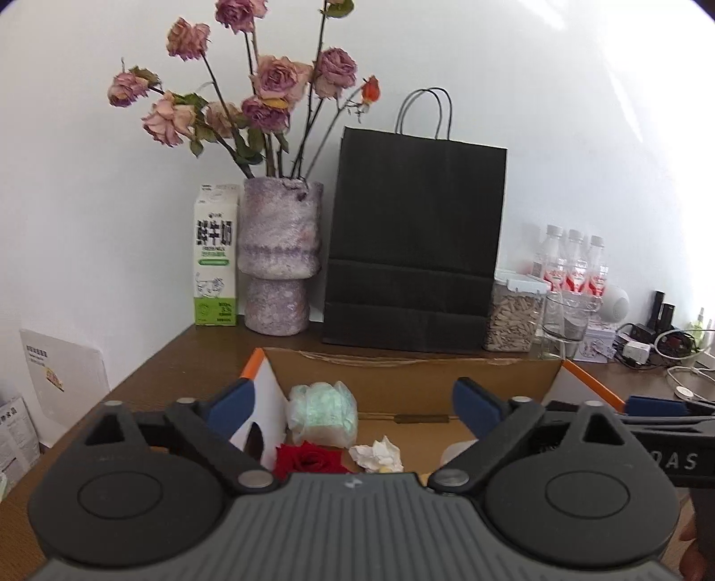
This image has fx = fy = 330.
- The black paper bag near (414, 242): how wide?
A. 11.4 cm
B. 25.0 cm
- B
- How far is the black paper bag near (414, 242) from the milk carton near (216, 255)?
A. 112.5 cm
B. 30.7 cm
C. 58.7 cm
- B
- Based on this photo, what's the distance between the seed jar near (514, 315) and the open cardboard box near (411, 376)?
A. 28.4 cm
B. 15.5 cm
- A
